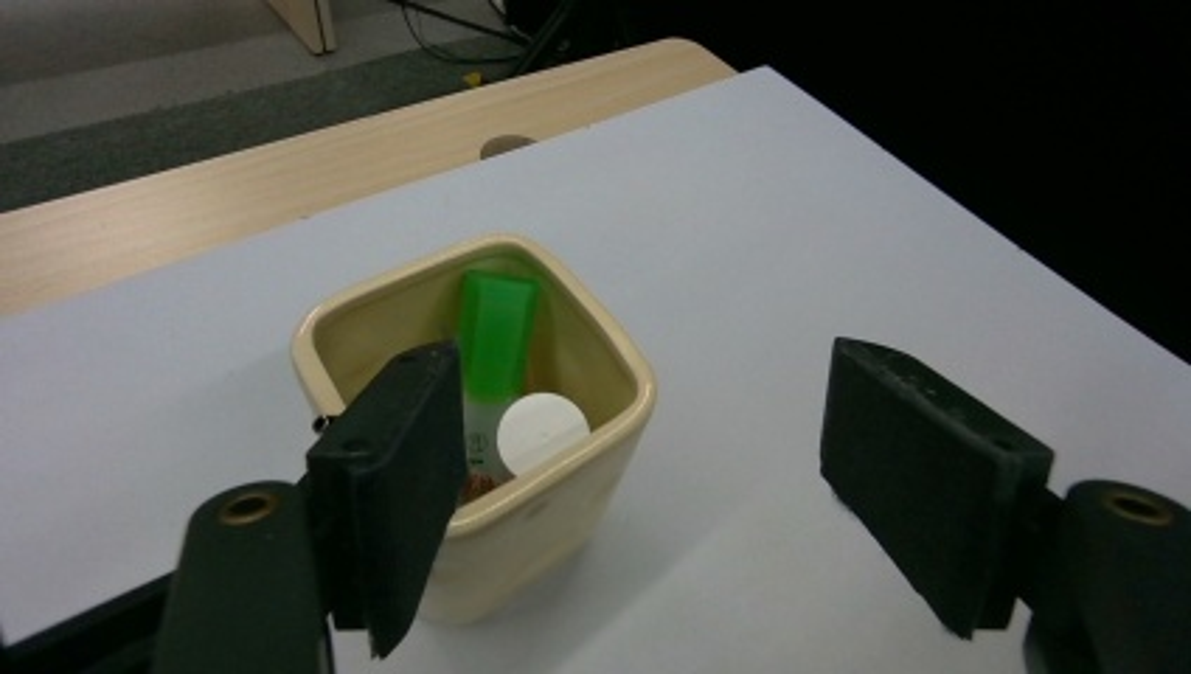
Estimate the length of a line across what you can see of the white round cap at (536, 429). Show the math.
Actual size ≈ 2.5 cm
Edges: (501, 455), (572, 405)
Size in pixels = √((572 - 501)² + (455 - 405)²) = 87 px
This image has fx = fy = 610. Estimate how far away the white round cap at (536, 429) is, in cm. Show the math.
Depth = focal length × actual size / size in pixels = 610 × 2.5 / 87 = 17.5 cm
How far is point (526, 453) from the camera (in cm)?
17.1
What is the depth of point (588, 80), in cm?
50.6
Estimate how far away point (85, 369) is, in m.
0.267
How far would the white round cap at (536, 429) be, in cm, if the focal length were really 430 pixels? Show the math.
Depth = focal length × actual size / size in pixels = 430 × 2.5 / 87 = 12.4 cm
